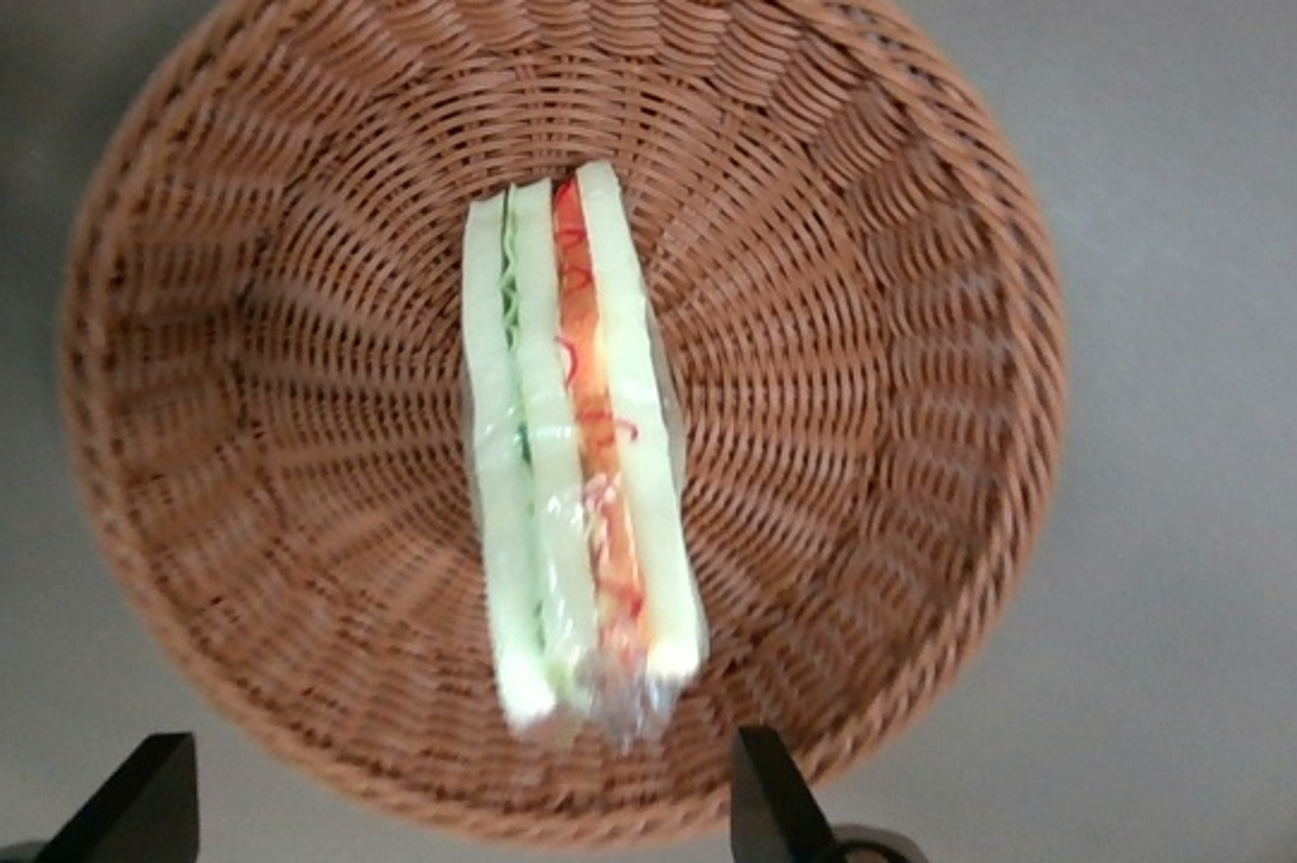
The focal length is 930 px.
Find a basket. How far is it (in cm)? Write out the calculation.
Pixel: (305, 176)
Opposite edges: (61, 363), (1063, 363)
Span in pixels = 1063 - 61 = 1002 px
Real span ≈ 28.7 cm
Distance = focal length × real span / span in pixels = 930 × 28.7 / 1002 = 26.6 cm
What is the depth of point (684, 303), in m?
0.300
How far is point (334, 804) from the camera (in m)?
0.368
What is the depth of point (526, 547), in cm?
22.4
